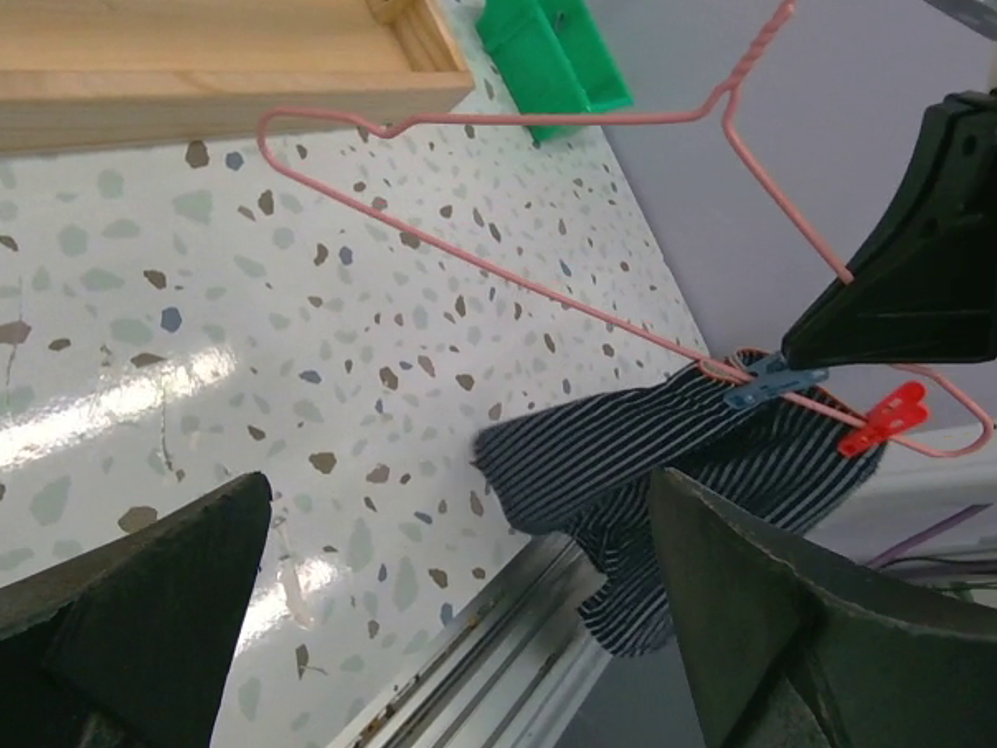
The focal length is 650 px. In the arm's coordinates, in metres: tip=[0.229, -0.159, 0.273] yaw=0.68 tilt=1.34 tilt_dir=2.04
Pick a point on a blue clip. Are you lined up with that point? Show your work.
Blue clip: at (776, 378)
Spot straight below the gripper: (131, 574)
Error right in the picture ≈ 0.215 m
Error up in the picture ≈ 0.089 m
Picture right, in the arm's axes = (cos(yaw), sin(yaw)) = (cos(0.68), sin(0.68)) = (0.778, 0.629)
Picture up, in the arm's axes = (-sin(yaw), cos(yaw)) = (-0.629, 0.778)
Move = error right × picture right + error up × picture up = 0.215 × (0.778, 0.629) + 0.089 × (-0.629, 0.778) = (0.111, 0.204) m
Goal = tip + move = (0.229, -0.159) + (0.111, 0.204) = (0.340, 0.045) m
Length of the move = √(0.111² + 0.204²) = 0.232 m
Lined up (within 0.02 m)? 0.232 ≥ 0.02, so no
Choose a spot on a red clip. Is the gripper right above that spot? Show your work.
Red clip: at (902, 411)
Spot straight below the gripper: (131, 574)
Error right in the picture ≈ 0.246 m
Error up in the picture ≈ 0.067 m
Picture right, in the arm's axes = (cos(yaw), sin(yaw)) = (cos(0.68), sin(0.68)) = (0.778, 0.629)
Picture up, in the arm's axes = (-sin(yaw), cos(yaw)) = (-0.629, 0.778)
Move = error right × picture right + error up × picture up = 0.246 × (0.778, 0.629) + 0.067 × (-0.629, 0.778) = (0.149, 0.207) m
Goal = tip + move = (0.229, -0.159) + (0.149, 0.207) = (0.378, 0.048) m
Length of the move = √(0.149² + 0.207²) = 0.255 m
Lined up (within 0.02 m)? 0.255 ≥ 0.02, so no
